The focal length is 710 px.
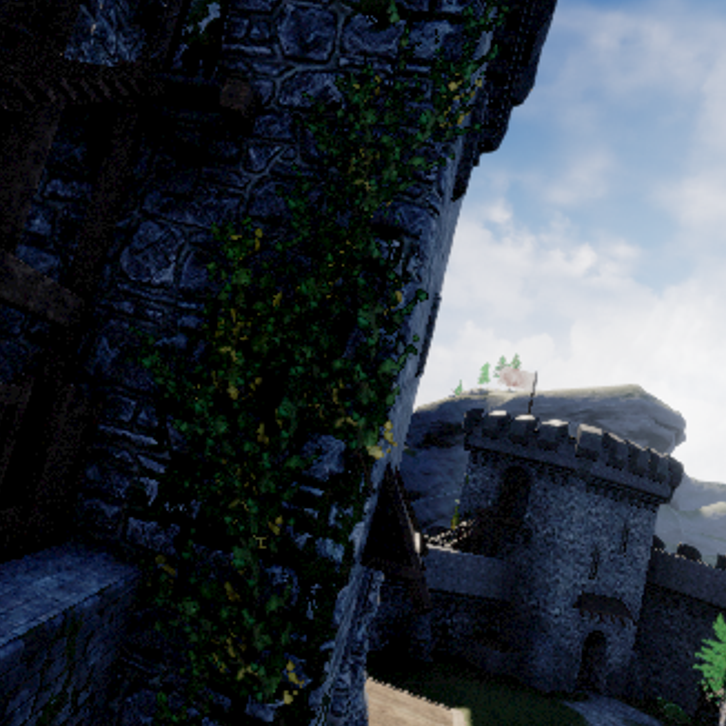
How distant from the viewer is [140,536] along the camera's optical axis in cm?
778

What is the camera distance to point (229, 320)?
7902 mm

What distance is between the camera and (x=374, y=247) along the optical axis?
26.2 feet

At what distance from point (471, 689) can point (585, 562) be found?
13.6m

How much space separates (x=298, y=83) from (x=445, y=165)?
6.70 ft

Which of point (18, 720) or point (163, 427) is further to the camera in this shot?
point (163, 427)

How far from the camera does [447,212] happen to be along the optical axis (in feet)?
35.2

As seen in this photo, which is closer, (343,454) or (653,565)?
(343,454)

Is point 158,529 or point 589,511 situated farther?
point 589,511

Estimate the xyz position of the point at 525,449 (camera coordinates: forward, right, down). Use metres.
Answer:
(56.13, 11.36, 6.14)

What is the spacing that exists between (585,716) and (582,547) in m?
10.8

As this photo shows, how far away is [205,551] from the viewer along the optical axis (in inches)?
304

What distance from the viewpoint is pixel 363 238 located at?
26.2 ft

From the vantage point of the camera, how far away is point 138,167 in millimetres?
8385

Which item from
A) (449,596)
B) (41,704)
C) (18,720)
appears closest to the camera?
(18,720)

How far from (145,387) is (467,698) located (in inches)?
1582

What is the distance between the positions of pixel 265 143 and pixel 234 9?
1920 mm

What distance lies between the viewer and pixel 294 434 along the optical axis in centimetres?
782

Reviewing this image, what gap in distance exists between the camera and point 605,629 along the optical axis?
5558 cm

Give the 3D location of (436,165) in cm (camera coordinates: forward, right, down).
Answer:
(815, 78, -225)

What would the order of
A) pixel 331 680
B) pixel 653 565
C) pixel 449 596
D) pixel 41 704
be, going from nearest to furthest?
pixel 41 704 < pixel 331 680 < pixel 449 596 < pixel 653 565

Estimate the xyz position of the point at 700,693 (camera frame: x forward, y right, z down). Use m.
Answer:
(58.41, 23.30, 23.36)

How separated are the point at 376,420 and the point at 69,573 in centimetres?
344
